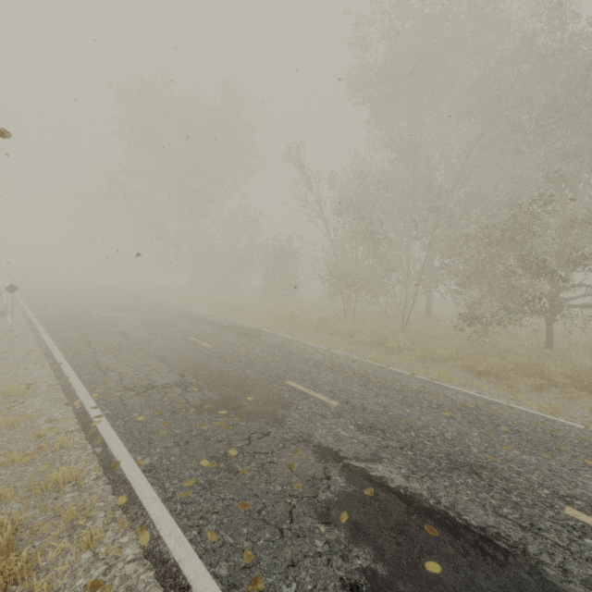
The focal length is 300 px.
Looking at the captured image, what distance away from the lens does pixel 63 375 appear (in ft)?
22.8

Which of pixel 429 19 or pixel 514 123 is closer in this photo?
pixel 514 123

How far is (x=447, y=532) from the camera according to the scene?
3236 millimetres

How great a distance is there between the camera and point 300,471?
4.07 meters

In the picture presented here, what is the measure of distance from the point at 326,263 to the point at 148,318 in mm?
9359

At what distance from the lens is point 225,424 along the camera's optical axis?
514cm

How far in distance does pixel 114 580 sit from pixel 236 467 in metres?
1.62

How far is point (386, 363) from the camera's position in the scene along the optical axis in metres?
9.80

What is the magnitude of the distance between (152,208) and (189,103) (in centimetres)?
980

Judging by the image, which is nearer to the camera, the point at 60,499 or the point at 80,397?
the point at 60,499

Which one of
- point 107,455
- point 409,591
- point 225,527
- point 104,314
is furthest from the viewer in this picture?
point 104,314

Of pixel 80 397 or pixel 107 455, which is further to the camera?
pixel 80 397

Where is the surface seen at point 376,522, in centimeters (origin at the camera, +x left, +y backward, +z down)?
(-91, -333, 254)

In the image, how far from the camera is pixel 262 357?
8.85m

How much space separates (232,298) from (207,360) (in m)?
16.1

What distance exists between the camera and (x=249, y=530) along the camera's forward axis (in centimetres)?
317

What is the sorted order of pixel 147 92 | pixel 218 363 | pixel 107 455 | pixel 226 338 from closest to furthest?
pixel 107 455 < pixel 218 363 < pixel 226 338 < pixel 147 92

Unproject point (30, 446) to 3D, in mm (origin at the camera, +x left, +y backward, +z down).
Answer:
(4103, -4566, 2319)

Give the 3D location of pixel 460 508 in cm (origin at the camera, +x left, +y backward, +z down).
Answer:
(-198, -358, 257)

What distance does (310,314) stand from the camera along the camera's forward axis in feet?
57.0

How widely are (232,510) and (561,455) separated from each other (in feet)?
17.4

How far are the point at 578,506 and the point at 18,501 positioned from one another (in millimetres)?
6892

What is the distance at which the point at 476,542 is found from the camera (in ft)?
10.3
